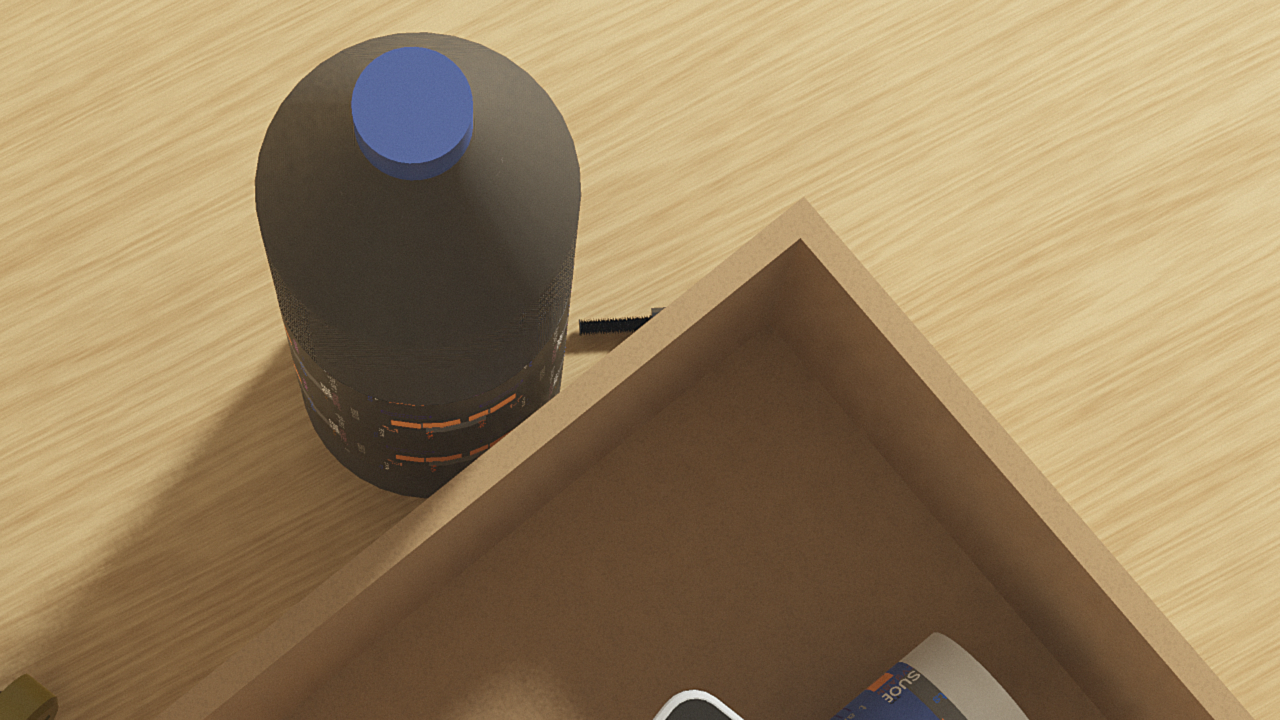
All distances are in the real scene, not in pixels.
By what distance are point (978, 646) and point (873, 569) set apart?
0.141 ft

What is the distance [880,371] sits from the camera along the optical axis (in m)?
1.069

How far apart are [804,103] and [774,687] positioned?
0.662 feet

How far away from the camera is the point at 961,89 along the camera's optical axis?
1.178m

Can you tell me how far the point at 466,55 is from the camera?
911 mm

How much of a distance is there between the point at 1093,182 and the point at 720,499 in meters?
0.171

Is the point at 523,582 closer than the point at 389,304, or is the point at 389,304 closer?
the point at 389,304

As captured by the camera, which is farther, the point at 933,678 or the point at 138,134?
the point at 138,134

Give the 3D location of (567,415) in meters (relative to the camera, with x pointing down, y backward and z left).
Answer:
(0.017, -1.025, 0.022)

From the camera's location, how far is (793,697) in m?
1.128

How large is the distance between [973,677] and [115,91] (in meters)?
0.354

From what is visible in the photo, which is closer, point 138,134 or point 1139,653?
point 1139,653

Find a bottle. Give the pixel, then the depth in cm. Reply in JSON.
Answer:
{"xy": [420, 251], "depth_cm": 88.4}

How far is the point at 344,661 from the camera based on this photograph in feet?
3.643

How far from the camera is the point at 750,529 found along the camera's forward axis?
1139 mm

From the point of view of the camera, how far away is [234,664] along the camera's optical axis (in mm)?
1005

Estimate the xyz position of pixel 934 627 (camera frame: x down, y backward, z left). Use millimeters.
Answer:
(89, -1135, -98)

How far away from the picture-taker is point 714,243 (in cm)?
116.3
